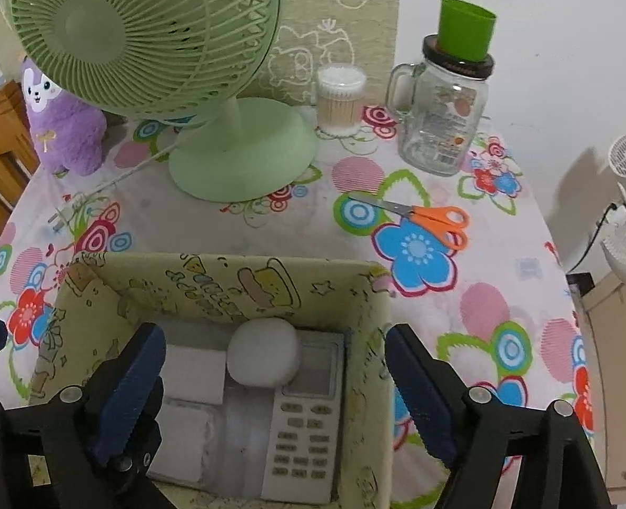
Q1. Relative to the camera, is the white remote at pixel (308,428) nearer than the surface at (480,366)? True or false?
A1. true

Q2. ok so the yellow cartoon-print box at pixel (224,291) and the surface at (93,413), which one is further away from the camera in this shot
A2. the yellow cartoon-print box at pixel (224,291)

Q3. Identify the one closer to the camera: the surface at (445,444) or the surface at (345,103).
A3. the surface at (445,444)

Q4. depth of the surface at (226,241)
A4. 0.293m

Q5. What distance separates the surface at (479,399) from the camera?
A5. 0.073m

